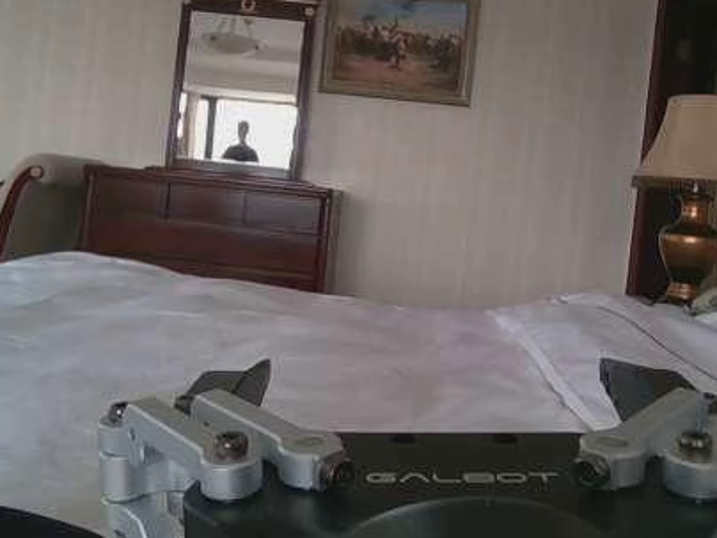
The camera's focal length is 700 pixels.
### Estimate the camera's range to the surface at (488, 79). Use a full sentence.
In camera coordinates, the surface at (488, 79) has a depth of 359 centimetres.

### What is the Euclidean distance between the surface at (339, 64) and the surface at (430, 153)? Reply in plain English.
Straight-line distance, the surface at (339, 64) to the surface at (430, 153): 67 centimetres.

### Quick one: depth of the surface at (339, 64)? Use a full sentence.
The z-distance from the camera to the surface at (339, 64) is 362 centimetres.

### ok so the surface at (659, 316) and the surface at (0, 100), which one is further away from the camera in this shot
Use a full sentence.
Looking at the surface at (659, 316) and the surface at (0, 100), the one further back is the surface at (0, 100).

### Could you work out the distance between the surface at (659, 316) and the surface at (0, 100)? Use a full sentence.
The segment joining the surface at (659, 316) and the surface at (0, 100) has a length of 364 centimetres.

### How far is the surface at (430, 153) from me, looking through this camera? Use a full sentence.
The surface at (430, 153) is at a depth of 365 centimetres.

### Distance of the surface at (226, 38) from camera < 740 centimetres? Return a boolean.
true

